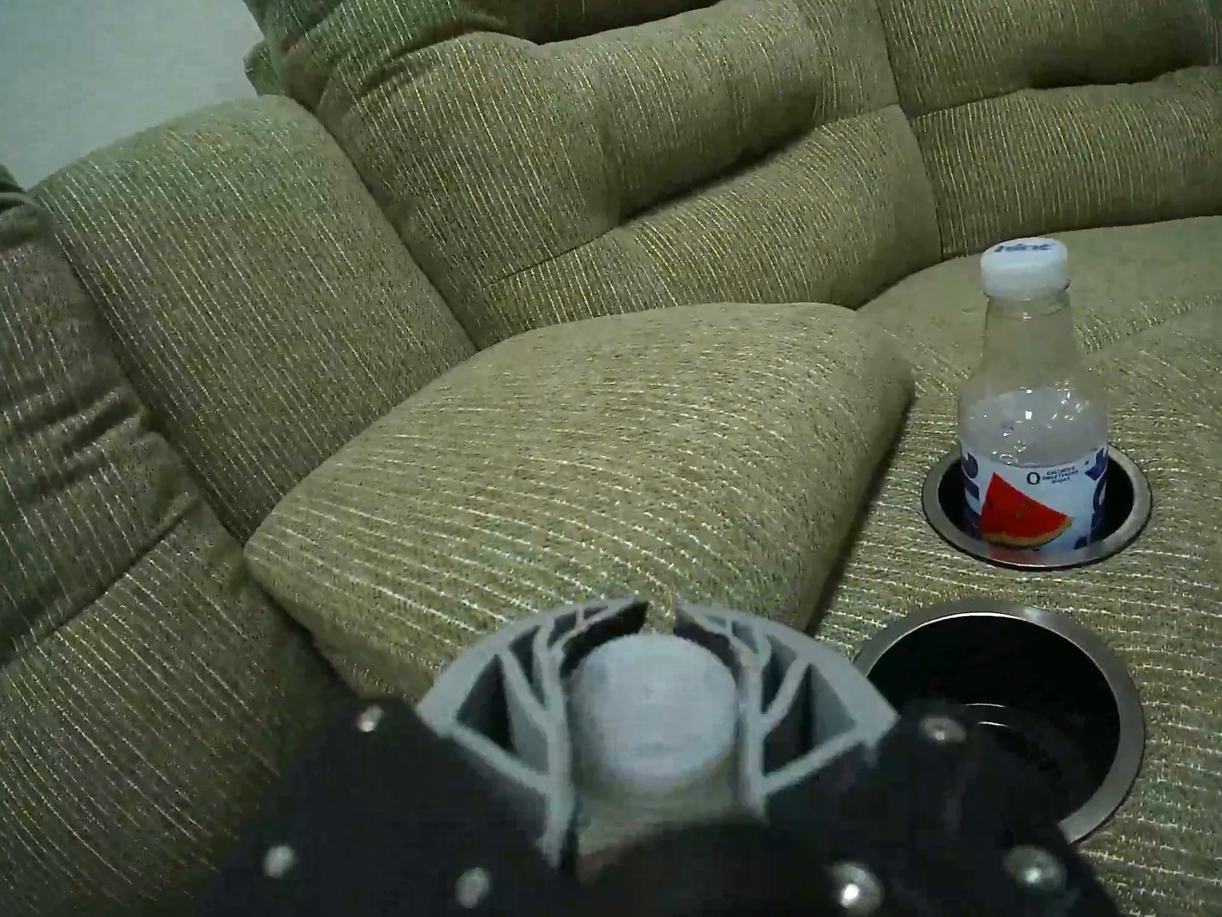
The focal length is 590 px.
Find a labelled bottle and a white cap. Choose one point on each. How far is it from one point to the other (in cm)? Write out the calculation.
Labelled bottle: at (1034, 408), depth ≈ 24.5 cm
White cap: at (654, 703), depth ≈ 9.3 cm
Difference across the image ≈ 17.3 cm
Depth difference = 24.5 − 9.3 = 15.2 cm
Total distance = √(difference across the image² + depth difference²) = √(17.3² + 15.2²) = 23.0 cm
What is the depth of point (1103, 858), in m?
0.15
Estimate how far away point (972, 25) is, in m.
0.69
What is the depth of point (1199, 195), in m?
0.68
